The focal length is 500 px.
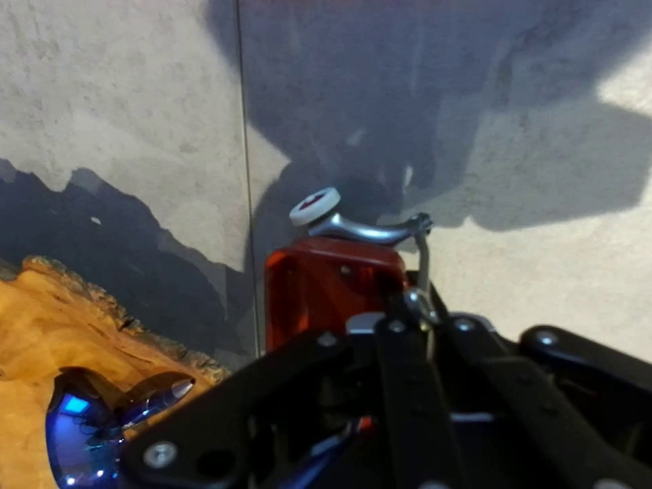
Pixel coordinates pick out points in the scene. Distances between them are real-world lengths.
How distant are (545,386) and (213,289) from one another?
0.575ft

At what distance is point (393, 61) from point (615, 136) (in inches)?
2.85

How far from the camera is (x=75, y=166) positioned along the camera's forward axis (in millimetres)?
232

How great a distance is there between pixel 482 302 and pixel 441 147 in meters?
0.066

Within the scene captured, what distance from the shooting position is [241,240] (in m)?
0.221

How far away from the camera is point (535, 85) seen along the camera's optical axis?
0.509 feet

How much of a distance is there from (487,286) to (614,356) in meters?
0.081

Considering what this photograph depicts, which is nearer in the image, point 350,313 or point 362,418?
point 362,418

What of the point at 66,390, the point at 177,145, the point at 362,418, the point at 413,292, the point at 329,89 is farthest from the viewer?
the point at 66,390

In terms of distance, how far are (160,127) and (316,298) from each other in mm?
101

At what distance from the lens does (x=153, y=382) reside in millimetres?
264

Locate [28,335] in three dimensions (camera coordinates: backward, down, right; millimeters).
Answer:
(-268, 50, -163)

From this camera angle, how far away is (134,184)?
0.739 feet

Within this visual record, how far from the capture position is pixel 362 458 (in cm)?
8.6

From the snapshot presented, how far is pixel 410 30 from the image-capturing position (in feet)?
0.520

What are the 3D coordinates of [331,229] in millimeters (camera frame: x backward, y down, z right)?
(-170, -5, 2)

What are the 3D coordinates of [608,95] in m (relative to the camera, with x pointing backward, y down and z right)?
(-0.151, -0.044, 0.084)

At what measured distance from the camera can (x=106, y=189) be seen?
233 mm

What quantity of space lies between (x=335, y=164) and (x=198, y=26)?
7.0 cm

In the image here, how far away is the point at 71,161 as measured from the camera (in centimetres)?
23.1

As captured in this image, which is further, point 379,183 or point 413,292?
point 379,183

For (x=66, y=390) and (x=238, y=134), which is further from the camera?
(x=66, y=390)

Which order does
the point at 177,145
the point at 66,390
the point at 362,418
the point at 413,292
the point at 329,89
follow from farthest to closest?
the point at 66,390 → the point at 177,145 → the point at 329,89 → the point at 413,292 → the point at 362,418
